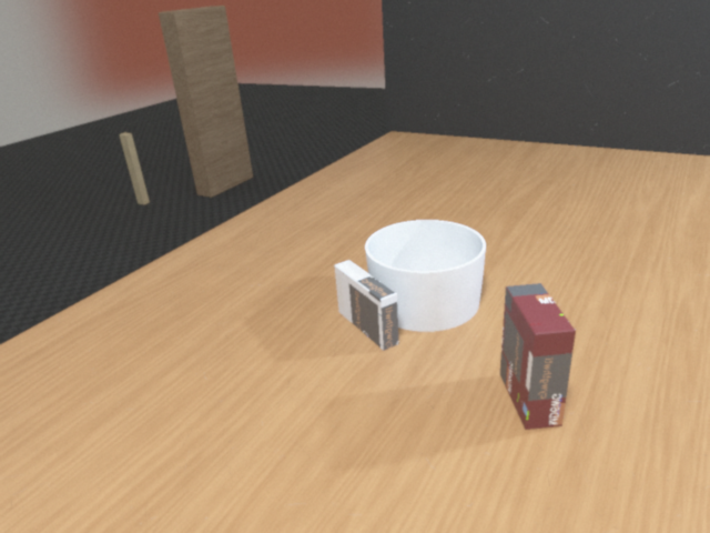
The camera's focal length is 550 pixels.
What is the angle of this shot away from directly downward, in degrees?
62
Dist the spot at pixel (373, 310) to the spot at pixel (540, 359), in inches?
6.7
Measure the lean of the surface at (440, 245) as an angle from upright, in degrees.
3
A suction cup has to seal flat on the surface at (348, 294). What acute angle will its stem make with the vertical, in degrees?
90
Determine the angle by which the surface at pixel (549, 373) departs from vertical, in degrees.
0
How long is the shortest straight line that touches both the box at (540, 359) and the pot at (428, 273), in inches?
3.0
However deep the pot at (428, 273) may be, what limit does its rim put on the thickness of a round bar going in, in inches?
4.5
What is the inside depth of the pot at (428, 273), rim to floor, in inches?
2.5
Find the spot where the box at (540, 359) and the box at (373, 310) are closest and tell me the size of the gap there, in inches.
3.9
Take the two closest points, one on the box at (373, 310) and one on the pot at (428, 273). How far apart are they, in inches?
0.3
